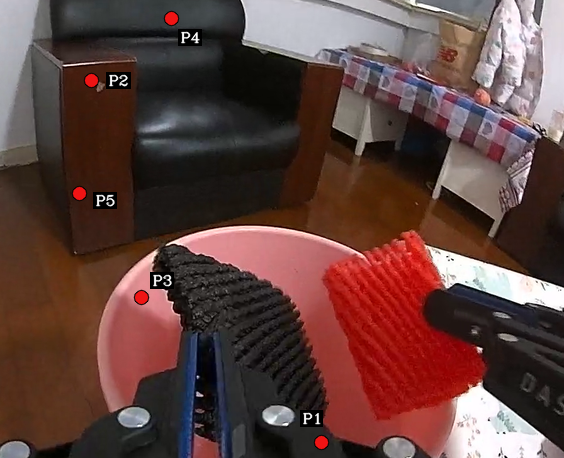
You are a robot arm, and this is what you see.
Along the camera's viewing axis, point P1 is 6.9 cm out.
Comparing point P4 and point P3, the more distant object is point P4.
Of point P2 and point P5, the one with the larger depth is point P5.
